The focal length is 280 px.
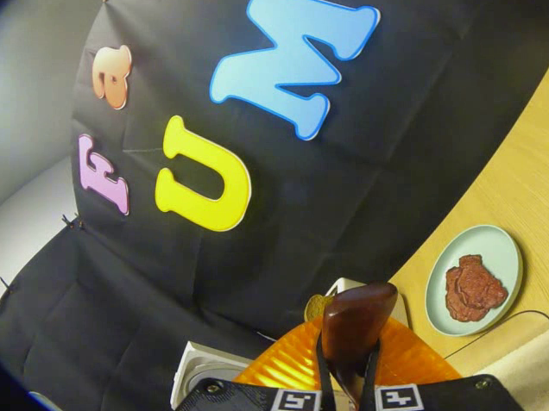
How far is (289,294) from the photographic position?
2.665ft

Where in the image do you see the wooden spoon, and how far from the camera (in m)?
(355, 320), 0.082 m

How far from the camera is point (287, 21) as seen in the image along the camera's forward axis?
1.486ft

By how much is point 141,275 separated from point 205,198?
20.17 inches

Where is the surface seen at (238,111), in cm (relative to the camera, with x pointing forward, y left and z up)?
(59.2, 9.0, 23.6)

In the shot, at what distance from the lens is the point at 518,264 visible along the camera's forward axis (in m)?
0.25

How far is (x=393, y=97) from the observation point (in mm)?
461

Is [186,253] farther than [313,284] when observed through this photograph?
Yes

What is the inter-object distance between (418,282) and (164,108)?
77.4 centimetres

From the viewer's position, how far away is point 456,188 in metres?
0.50

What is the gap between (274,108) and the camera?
1.843ft

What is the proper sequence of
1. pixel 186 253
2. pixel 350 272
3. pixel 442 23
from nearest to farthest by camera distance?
1. pixel 442 23
2. pixel 350 272
3. pixel 186 253

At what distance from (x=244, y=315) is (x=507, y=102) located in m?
1.01

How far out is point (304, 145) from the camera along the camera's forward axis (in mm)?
580

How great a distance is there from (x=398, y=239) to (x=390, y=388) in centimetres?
61.5

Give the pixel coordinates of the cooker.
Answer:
(202, 371)

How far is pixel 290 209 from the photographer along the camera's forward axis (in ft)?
2.20

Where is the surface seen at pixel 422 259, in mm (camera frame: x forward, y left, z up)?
(530, -316, -140)

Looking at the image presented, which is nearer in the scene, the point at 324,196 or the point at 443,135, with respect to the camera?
the point at 443,135
